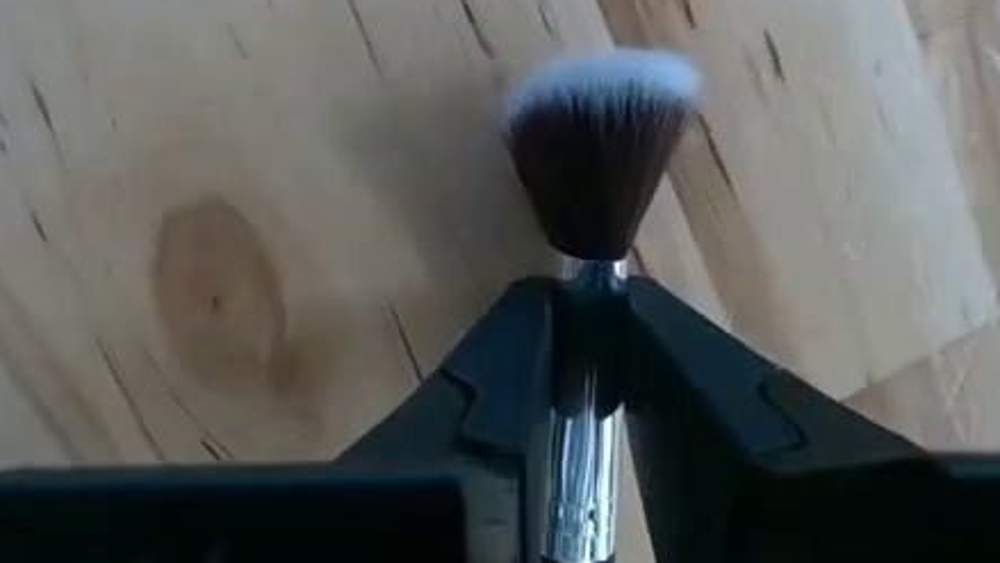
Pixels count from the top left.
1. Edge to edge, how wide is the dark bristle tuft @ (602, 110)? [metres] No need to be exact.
0.02 meters
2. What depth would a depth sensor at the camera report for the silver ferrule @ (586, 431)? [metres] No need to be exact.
0.09 meters
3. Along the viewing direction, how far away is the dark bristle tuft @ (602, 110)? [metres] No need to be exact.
0.08 meters
